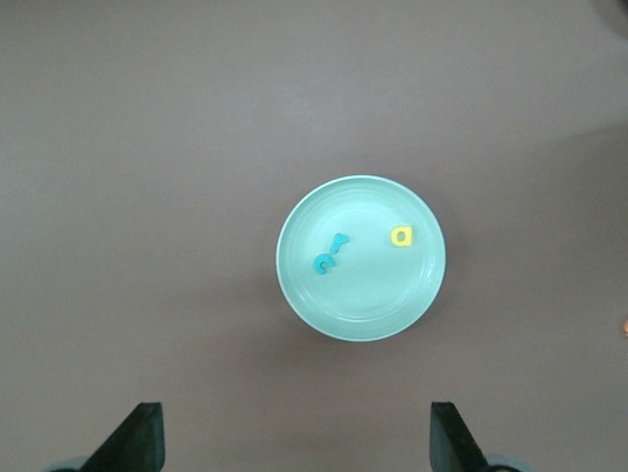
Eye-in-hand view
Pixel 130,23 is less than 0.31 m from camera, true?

no

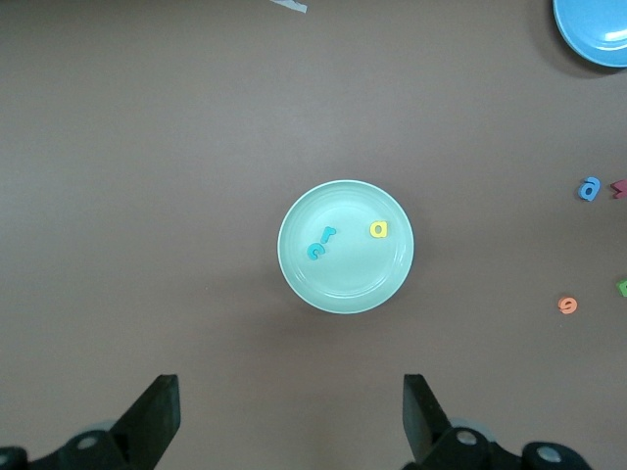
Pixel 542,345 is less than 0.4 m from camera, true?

no

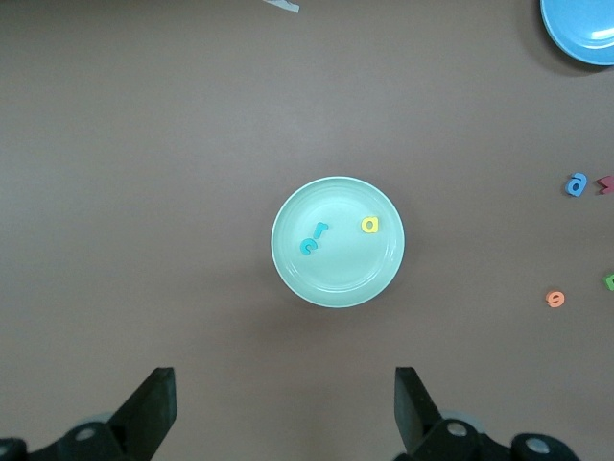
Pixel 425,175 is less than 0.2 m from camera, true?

no

